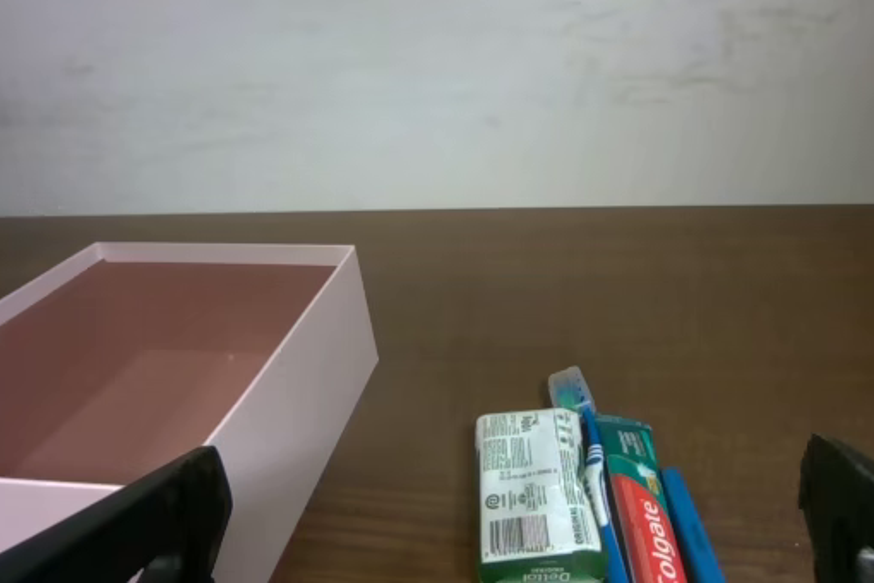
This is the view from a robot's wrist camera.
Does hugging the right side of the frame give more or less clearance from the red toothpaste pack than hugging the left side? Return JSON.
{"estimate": "less"}
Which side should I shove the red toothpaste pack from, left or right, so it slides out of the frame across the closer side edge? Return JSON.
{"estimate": "left"}
